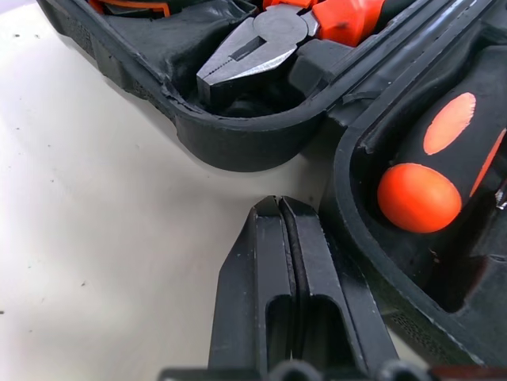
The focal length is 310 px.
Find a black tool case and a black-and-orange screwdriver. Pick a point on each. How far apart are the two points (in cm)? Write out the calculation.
Black tool case: at (356, 93), depth ≈ 9.0 cm
Black-and-orange screwdriver: at (444, 159), depth ≈ 8.6 cm
Difference in the image plane ≈ 3.0 cm
Depth difference = 9.0 - 8.6 = 0.4 cm
Total distance = √(difference in the image plane² + depth difference²) = √(3.0² + 0.4²) = 3.0 cm
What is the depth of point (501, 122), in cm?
9.2
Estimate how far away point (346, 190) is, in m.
0.073
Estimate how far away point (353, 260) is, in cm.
7.0
